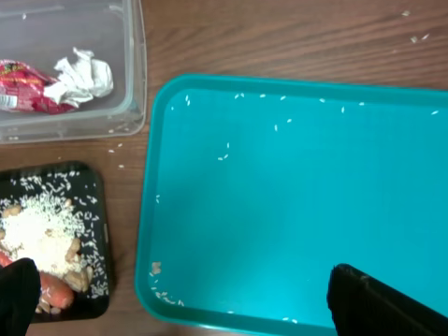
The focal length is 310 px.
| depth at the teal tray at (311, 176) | 36.5 cm |
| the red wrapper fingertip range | 39.0 cm |
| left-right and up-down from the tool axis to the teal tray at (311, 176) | right 15.2 cm, down 9.7 cm |
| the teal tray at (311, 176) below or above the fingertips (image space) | above |
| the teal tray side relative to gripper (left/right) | right |
